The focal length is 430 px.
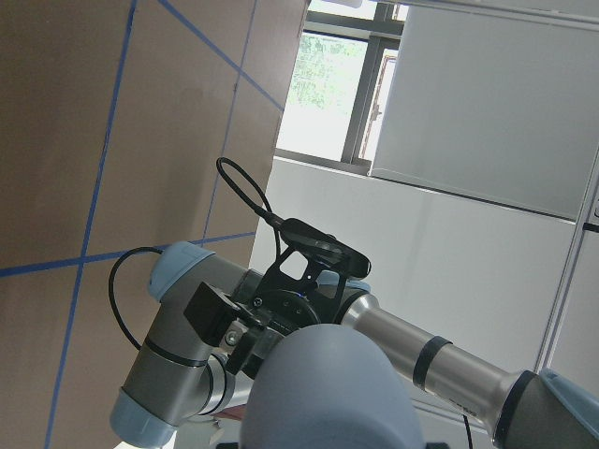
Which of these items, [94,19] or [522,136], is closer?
[94,19]

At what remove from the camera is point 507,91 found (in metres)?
2.229

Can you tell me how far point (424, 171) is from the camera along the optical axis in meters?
2.324

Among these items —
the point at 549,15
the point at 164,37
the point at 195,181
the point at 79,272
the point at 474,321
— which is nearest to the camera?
the point at 79,272

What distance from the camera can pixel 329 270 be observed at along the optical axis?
1.308ft

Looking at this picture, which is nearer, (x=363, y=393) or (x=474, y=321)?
(x=363, y=393)

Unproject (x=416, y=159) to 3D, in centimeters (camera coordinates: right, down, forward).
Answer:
(62.5, -36.0, 233.3)

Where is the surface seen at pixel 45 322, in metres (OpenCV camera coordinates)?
(-0.340, 0.128, 0.580)

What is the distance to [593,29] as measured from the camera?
115.2 cm

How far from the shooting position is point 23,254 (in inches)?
20.40

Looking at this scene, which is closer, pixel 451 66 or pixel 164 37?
pixel 164 37

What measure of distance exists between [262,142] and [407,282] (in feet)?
4.476

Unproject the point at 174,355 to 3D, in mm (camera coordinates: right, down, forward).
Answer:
(-131, 136, 456)

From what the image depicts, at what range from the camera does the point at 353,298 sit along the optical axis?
51.9 cm

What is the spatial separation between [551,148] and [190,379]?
7.497 ft

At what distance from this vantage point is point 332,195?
7.784 feet

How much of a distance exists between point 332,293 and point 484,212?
2.000 meters

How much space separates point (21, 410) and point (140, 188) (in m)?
0.356

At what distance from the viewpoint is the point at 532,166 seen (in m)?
2.207

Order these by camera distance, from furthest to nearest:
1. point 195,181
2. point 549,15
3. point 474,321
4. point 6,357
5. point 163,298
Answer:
point 474,321 > point 549,15 > point 195,181 > point 6,357 > point 163,298

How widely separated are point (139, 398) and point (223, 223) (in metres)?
0.665

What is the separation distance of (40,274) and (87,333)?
0.163m

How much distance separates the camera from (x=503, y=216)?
86.08 inches
